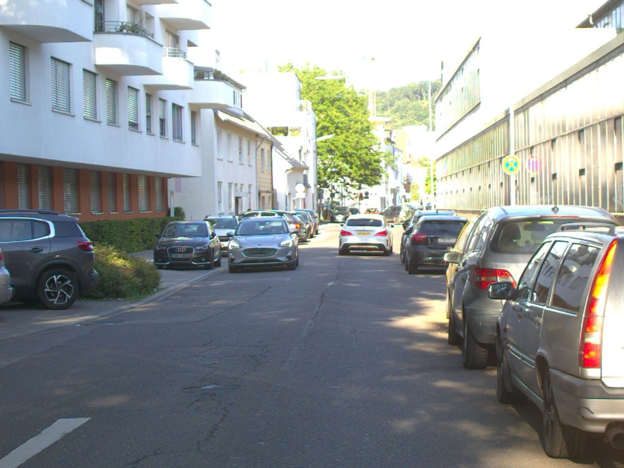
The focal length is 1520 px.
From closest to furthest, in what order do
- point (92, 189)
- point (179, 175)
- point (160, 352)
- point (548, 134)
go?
point (160, 352) < point (548, 134) < point (92, 189) < point (179, 175)

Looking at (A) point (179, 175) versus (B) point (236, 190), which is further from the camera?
(B) point (236, 190)

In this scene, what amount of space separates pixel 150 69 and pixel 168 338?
113ft

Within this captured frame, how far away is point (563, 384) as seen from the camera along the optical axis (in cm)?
890

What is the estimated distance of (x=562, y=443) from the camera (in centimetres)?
904

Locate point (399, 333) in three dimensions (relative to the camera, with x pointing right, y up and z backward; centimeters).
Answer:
(107, -122, -1868)

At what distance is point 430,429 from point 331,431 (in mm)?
722

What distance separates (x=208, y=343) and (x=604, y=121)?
17.8m

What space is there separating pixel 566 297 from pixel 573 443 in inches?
37.9

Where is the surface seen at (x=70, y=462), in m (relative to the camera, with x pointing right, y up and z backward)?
(-1.46, -1.38, -9.17)

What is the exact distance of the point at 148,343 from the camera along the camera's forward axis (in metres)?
17.7

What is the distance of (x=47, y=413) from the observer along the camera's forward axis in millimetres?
11450

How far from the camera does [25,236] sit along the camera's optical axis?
83.9 ft

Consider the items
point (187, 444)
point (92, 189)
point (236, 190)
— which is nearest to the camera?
point (187, 444)

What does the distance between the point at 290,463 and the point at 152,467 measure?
82 centimetres

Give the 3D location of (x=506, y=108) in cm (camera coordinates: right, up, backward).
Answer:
(792, 510, -6208)

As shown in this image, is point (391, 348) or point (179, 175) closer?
point (391, 348)

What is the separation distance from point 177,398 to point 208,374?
2.08 m

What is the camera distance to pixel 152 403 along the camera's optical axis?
1207 cm

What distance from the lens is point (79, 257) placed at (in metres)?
25.9

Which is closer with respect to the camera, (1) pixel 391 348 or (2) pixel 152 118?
(1) pixel 391 348

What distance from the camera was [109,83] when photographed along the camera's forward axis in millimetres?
49408

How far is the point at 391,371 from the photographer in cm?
1425
